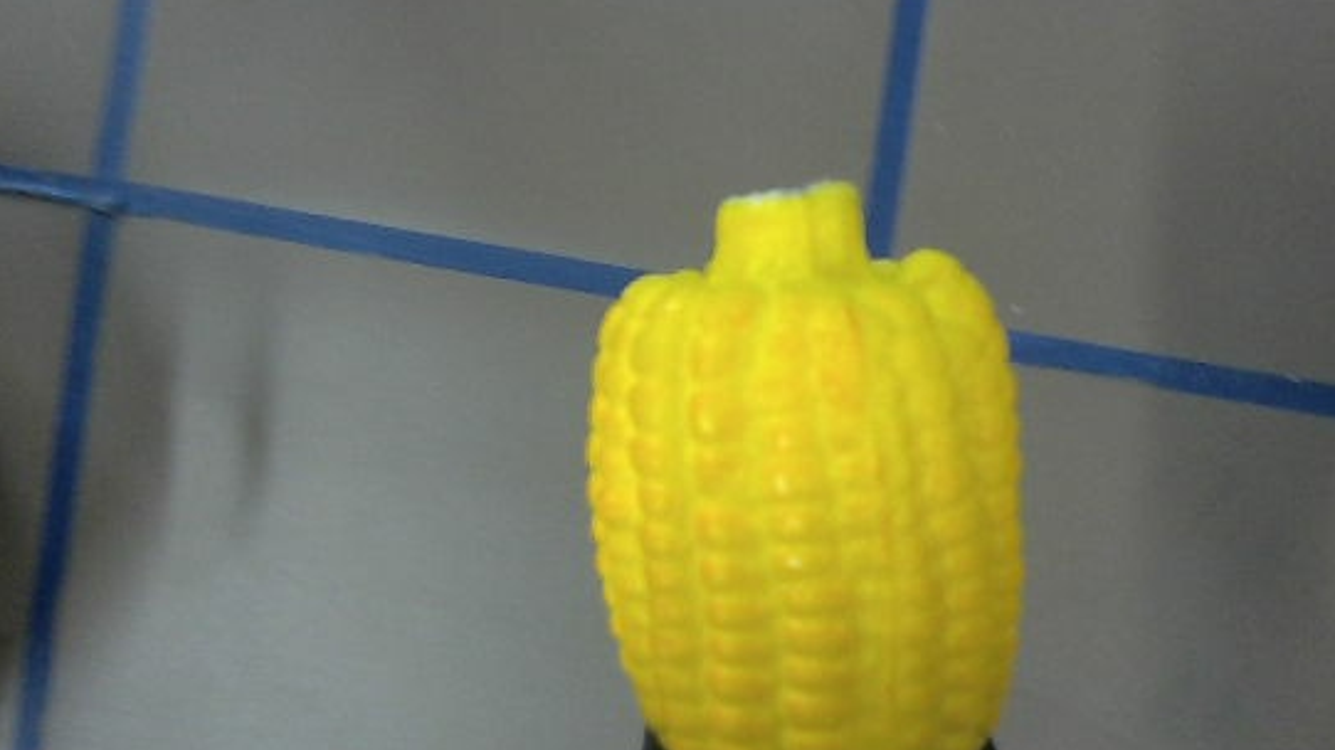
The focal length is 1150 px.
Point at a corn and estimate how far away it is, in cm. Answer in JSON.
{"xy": [803, 450], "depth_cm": 11.1}
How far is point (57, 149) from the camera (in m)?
0.357
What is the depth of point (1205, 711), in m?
0.342
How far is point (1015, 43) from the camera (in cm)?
33.8
